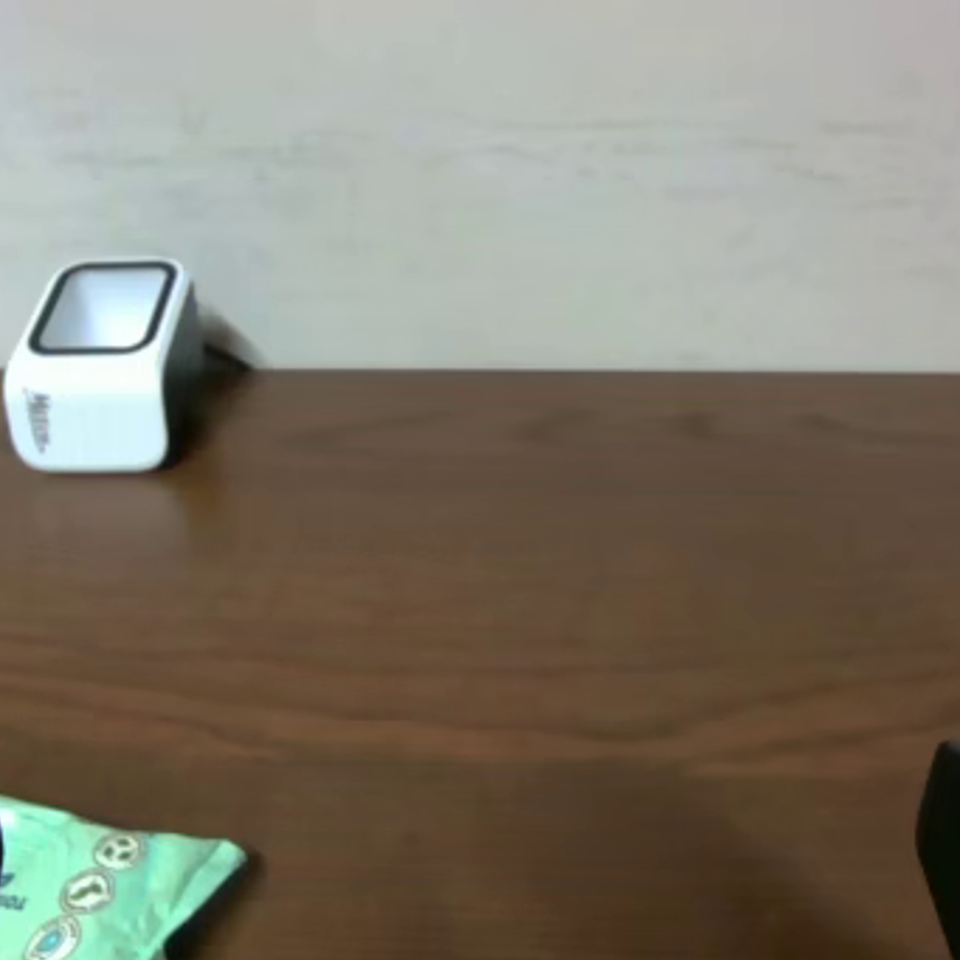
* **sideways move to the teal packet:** 9.6 cm left.
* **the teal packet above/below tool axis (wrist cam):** 13.0 cm down.
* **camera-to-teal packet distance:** 25.1 cm.
